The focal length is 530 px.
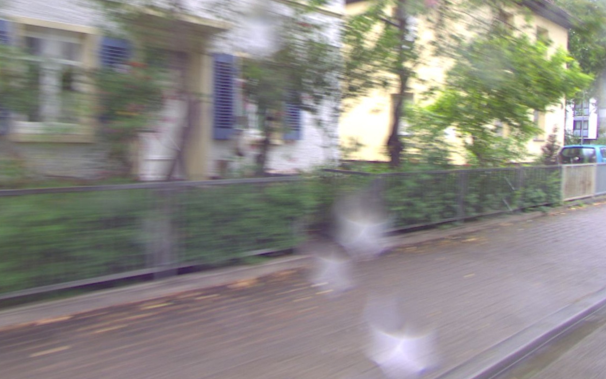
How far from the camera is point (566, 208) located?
12527 millimetres

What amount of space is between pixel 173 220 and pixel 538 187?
8864 millimetres

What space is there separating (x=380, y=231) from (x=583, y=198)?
8.16 meters

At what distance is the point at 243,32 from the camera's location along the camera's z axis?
6.79m

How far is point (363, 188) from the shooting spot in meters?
7.67

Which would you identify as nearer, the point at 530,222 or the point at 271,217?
the point at 271,217

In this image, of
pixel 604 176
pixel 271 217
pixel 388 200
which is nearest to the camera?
pixel 271 217

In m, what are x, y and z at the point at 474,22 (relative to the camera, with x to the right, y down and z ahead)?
(5.47, -5.20, 17.62)

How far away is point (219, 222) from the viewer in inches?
212

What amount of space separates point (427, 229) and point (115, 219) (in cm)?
526

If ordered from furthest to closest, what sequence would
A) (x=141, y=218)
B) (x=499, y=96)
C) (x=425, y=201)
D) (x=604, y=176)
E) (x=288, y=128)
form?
(x=604, y=176), (x=499, y=96), (x=288, y=128), (x=425, y=201), (x=141, y=218)

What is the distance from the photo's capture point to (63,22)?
7.62m

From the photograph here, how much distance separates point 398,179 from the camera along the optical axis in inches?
313

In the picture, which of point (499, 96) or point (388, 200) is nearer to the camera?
point (388, 200)

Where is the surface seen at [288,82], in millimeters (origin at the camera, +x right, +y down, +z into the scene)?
(-231, -1560, 7977)

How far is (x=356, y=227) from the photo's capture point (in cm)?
766

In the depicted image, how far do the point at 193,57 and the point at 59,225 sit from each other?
608 cm

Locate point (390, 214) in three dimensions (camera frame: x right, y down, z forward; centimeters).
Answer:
(121, 33, 779)

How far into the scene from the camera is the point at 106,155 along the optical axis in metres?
7.62

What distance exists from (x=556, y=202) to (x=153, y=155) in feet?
28.8

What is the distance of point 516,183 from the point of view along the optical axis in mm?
10897

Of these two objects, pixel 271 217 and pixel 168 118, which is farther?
pixel 168 118

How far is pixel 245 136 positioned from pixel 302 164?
103 inches
